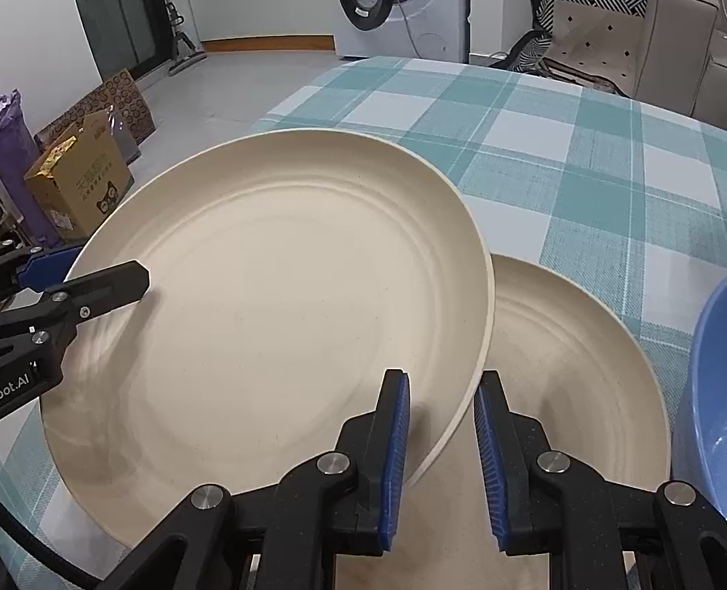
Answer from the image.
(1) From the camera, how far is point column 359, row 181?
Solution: 7.4in
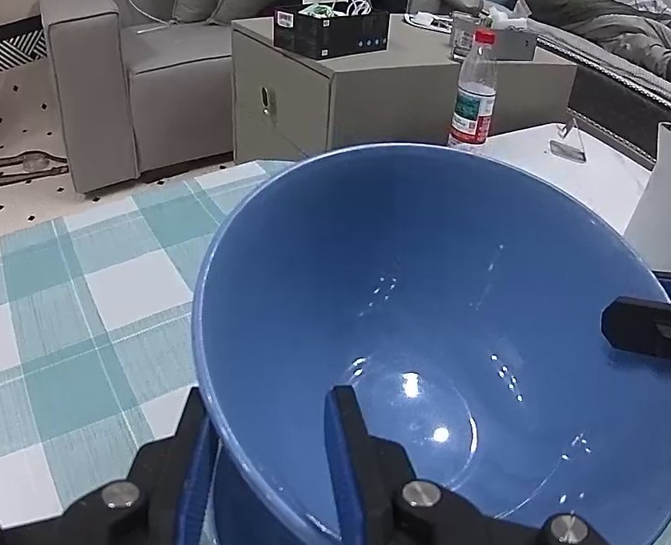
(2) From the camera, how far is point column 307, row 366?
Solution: 6.8in
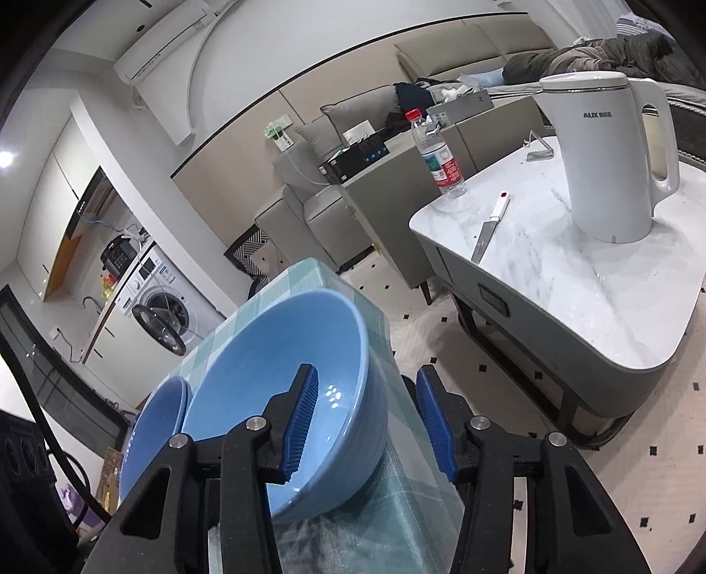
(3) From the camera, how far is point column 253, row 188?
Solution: 68.7in
